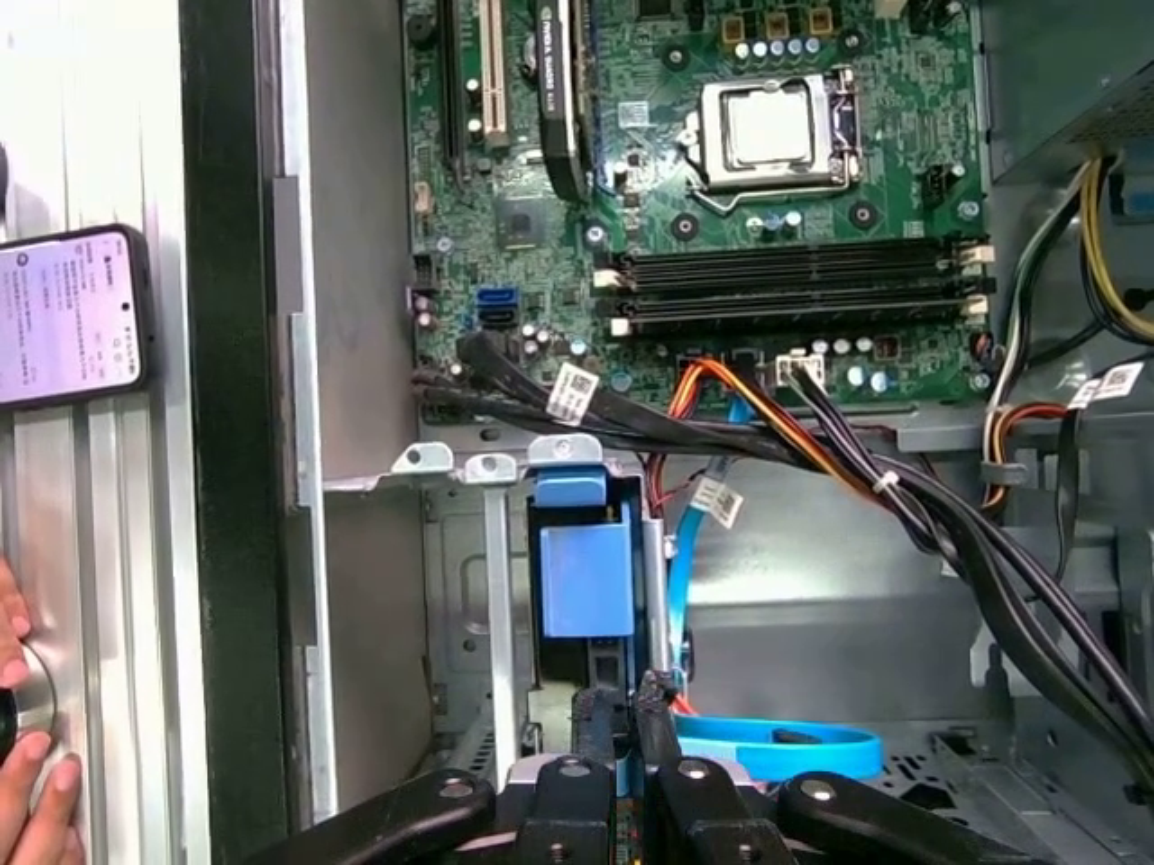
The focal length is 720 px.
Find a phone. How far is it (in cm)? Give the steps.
Location: (73, 314)
Endpoints: (76, 231), (76, 397)
Size in pixels = 397 − 231 = 166 px
Real size ≈ 7.9 cm
Distance from the camera = focal length × real size / size in pixels = 720 × 7.9 / 166 = 34.3 cm
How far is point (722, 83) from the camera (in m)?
0.304
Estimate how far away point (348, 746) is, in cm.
21.9
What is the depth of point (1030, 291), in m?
0.293
